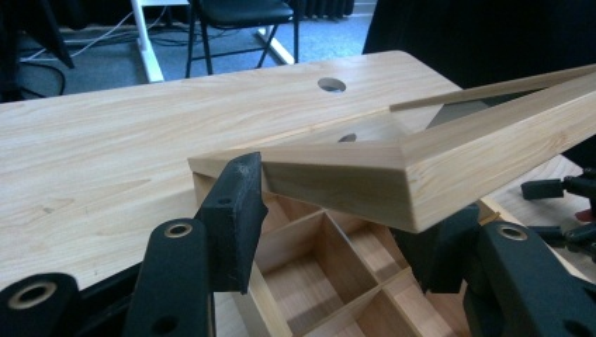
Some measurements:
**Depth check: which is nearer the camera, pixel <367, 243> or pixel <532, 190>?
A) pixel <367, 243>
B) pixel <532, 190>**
A

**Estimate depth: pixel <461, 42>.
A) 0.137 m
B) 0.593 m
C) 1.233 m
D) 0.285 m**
C

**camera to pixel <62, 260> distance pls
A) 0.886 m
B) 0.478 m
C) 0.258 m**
C

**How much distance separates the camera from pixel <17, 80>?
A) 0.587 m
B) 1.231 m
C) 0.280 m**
B

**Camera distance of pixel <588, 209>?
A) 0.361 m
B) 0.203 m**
A

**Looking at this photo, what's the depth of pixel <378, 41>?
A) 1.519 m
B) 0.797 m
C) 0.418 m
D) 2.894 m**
A

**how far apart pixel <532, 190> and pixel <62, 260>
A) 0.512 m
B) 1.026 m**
A

